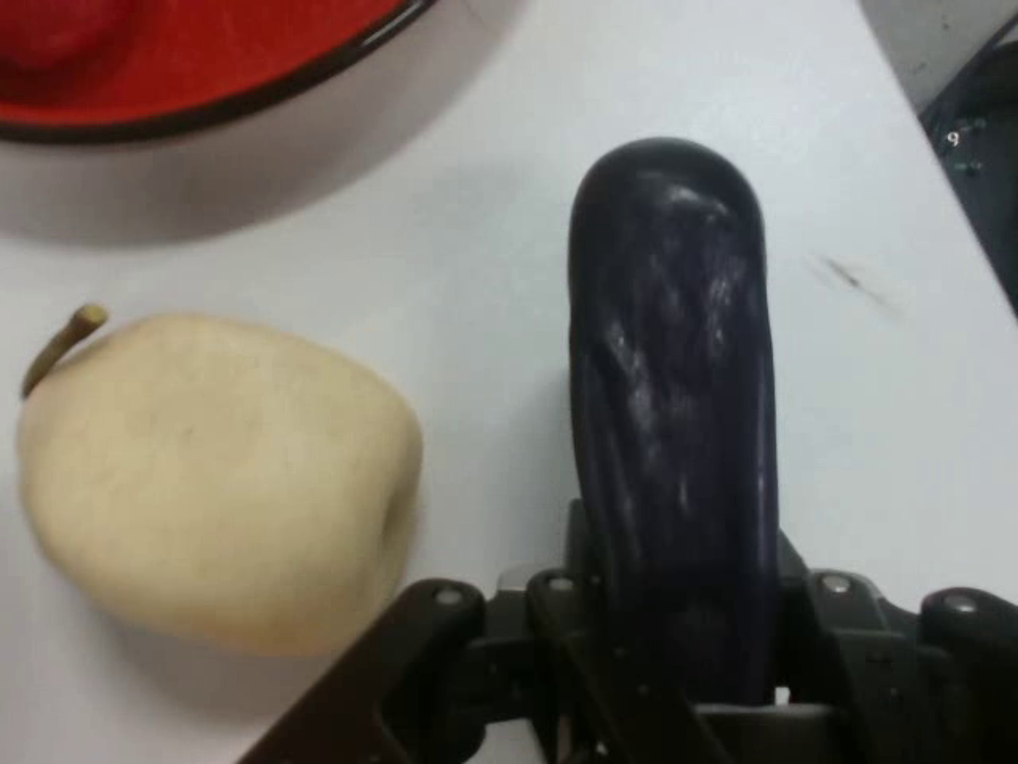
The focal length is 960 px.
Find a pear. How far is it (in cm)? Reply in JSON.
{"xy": [217, 476], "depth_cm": 18.3}
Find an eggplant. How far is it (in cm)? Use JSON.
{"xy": [676, 476], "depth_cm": 14.5}
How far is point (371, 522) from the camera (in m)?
0.194
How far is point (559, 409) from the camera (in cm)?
24.6
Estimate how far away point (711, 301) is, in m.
0.147
